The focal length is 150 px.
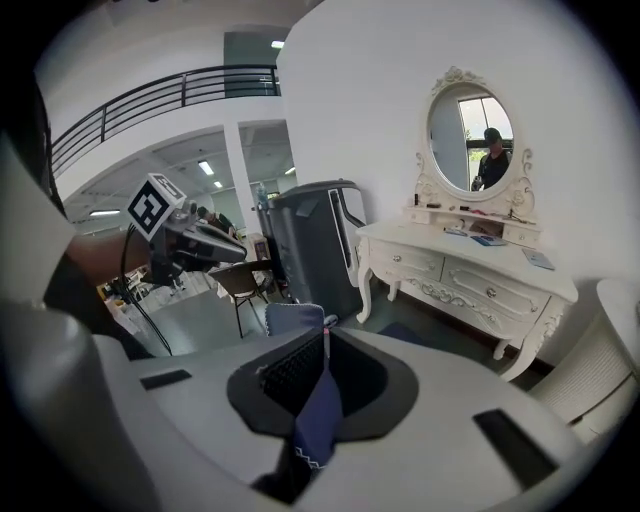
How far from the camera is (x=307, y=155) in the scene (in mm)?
1778

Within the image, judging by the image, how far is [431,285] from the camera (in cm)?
56.6

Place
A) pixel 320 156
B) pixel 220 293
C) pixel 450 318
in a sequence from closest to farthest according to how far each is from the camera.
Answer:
pixel 450 318
pixel 220 293
pixel 320 156

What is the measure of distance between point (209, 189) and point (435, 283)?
6.037 metres

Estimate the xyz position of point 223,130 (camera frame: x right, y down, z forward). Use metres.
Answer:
(-1.616, -2.031, 1.745)

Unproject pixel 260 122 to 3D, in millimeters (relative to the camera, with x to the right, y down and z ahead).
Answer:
(-985, -2088, 1795)

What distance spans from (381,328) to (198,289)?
299.8 centimetres

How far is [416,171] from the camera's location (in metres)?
0.775

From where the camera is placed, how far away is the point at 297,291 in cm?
111.7

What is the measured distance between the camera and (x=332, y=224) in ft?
3.149

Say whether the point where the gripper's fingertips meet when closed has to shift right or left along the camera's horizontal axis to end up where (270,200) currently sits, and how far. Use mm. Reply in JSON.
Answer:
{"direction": "left", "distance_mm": 305}

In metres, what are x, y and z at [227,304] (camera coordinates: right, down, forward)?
(-1.265, 0.634, 1.743)

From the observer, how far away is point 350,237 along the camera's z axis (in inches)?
41.13

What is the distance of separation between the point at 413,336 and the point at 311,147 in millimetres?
2070

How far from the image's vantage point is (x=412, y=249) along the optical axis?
1.948 feet

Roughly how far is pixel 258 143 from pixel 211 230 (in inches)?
143.63

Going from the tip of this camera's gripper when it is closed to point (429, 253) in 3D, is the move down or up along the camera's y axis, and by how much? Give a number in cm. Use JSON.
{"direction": "up", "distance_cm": 6.4}

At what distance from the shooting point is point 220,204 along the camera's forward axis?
4.465 meters

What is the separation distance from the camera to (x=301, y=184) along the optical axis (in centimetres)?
221.8

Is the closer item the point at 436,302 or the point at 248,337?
the point at 436,302

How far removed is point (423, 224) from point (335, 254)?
1.901 ft

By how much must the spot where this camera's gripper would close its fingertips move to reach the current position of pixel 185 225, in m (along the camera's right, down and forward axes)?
(-0.199, -0.099, 0.070)

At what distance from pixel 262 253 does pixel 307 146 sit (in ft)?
4.829

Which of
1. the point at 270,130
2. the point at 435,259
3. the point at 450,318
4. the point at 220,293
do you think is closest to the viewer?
the point at 435,259

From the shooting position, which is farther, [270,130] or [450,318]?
[270,130]

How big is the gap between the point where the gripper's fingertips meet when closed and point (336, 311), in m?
1.134

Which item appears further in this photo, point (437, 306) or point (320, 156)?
point (320, 156)
